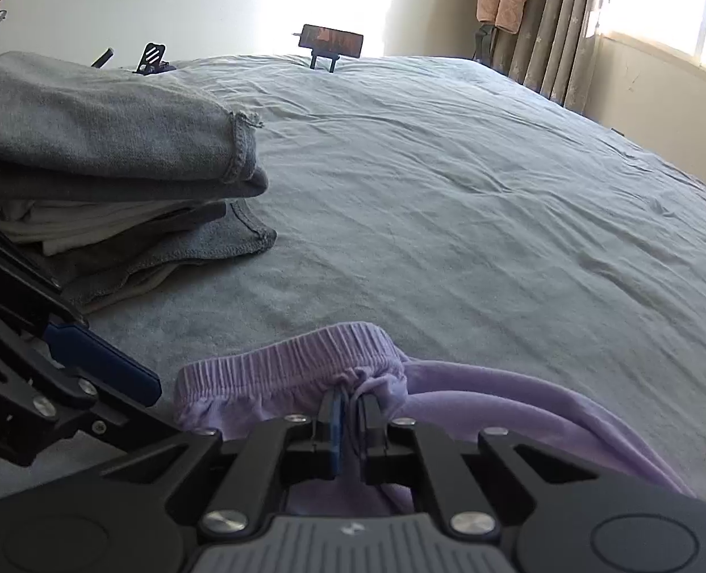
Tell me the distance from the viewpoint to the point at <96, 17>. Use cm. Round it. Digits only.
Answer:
129
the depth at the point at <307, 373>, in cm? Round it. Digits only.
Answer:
16
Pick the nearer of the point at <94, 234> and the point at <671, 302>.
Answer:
point at <94, 234>
